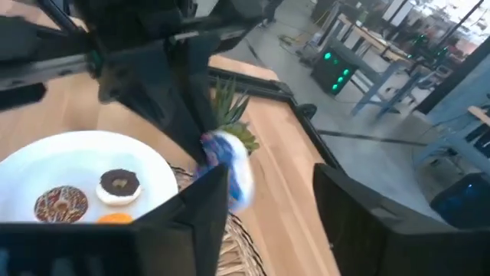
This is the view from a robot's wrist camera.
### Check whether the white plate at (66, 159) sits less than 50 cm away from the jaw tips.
Yes.

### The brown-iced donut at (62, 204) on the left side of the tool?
Yes.

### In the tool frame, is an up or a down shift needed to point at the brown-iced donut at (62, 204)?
Down.

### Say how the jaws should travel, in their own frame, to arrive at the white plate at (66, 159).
24.1 cm left, 8.3 cm down and 19.0 cm forward.

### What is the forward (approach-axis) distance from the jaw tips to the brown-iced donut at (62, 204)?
About 12.8 cm.

